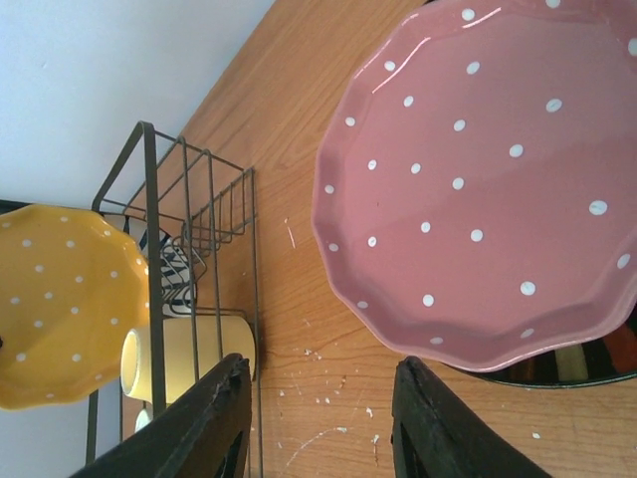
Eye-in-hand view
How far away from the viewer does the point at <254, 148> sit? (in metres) 0.443 m.
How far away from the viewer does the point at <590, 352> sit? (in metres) 0.159 m.
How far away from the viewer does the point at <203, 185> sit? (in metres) 0.547 m.
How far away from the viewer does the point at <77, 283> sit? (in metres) 0.404 m.
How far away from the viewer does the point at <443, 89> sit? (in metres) 0.220 m.
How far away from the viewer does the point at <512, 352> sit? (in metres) 0.166 m.
